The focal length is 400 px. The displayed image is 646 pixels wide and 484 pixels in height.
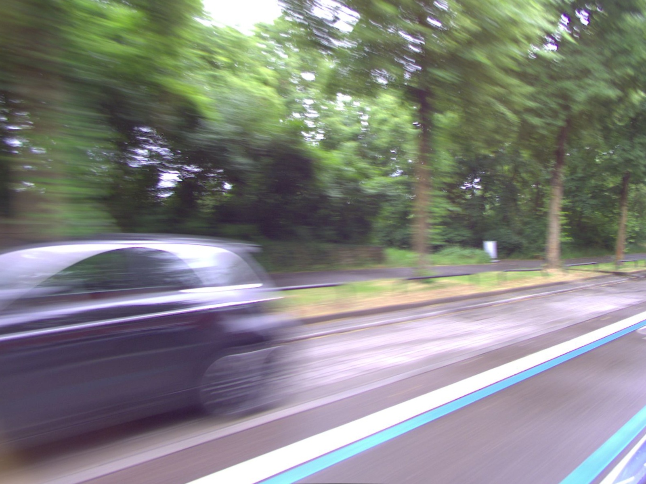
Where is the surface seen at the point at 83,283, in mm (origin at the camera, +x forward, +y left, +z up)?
(3863, 2242, -376)

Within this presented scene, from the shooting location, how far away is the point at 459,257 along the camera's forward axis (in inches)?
790

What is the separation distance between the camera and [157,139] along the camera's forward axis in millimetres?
11302

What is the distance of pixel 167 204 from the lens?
13432 mm

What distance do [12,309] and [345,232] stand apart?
13698mm

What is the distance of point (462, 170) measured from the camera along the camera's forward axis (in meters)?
26.0

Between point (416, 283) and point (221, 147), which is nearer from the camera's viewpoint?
point (416, 283)

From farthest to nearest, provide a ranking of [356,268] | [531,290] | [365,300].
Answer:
[356,268] > [531,290] > [365,300]

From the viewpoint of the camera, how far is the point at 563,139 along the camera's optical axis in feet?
49.2

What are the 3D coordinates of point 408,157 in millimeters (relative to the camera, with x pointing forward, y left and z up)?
(11354, -2464, 2330)

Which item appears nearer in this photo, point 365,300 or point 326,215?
point 365,300

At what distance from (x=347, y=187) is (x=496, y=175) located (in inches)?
715

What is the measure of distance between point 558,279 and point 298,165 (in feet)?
30.3

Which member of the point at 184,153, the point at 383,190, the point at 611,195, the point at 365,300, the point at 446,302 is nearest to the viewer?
the point at 365,300

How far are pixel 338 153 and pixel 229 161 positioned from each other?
5.01 m

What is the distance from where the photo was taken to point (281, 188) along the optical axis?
44.0 feet

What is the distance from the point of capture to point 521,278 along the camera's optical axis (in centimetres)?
1208

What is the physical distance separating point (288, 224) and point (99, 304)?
35.0 feet

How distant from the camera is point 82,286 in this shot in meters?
3.88

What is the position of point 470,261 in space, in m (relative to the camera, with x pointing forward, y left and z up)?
(19.21, -7.17, -0.92)

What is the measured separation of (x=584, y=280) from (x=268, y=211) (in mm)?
11195

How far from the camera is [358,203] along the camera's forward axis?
15322mm

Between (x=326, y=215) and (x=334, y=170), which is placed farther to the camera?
(x=326, y=215)
